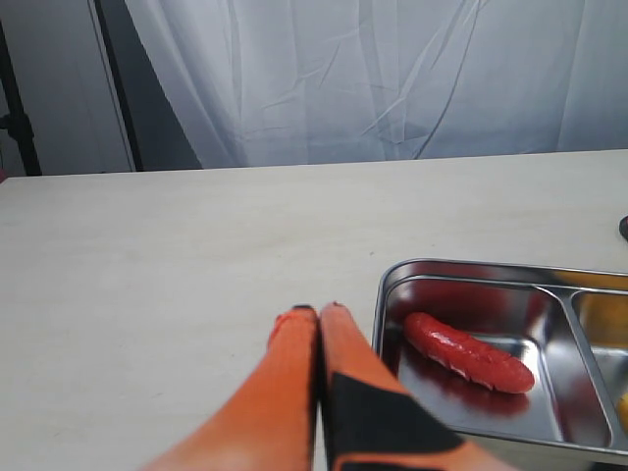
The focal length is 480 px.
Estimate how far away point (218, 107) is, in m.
0.763
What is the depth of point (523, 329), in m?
0.380
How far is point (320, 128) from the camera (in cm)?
76.1
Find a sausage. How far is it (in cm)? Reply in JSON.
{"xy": [485, 365], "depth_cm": 33.6}
